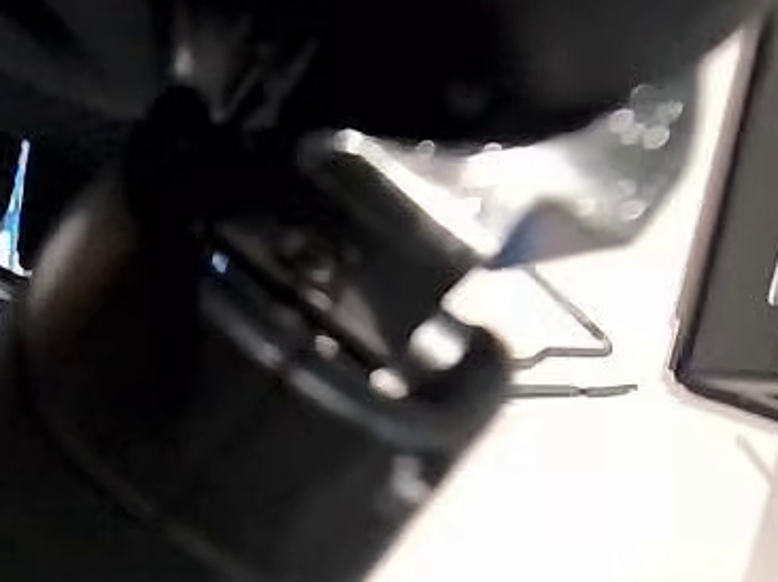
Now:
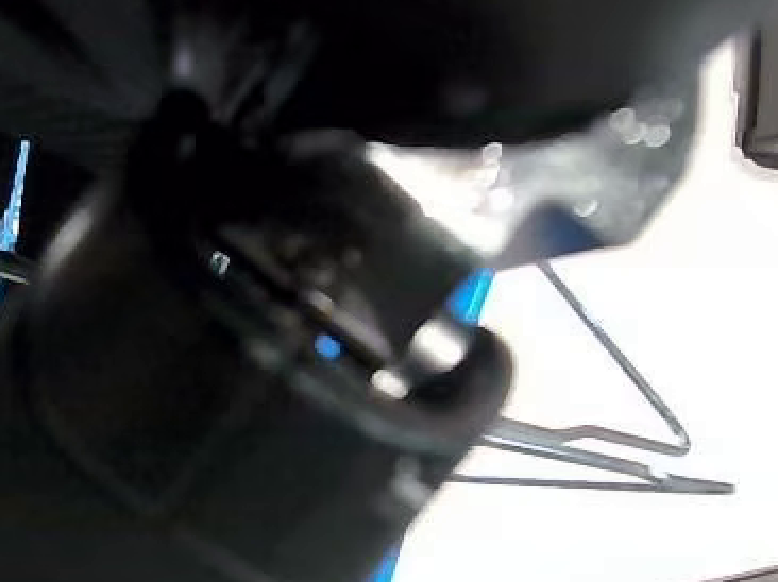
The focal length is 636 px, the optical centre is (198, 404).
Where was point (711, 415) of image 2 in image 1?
out of view
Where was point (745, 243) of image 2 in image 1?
[666, 465]
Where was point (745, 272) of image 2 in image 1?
[661, 494]
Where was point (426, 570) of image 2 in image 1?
out of view
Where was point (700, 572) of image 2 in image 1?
out of view
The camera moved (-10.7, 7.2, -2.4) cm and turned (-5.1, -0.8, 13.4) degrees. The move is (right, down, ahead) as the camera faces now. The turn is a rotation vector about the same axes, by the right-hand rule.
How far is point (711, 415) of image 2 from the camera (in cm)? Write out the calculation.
In image 1: out of view, so can't triangulate
Estimated depth: about 78.9 cm
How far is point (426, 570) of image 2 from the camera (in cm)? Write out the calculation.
In image 1: out of view, so can't triangulate
Estimated depth: about 66.4 cm
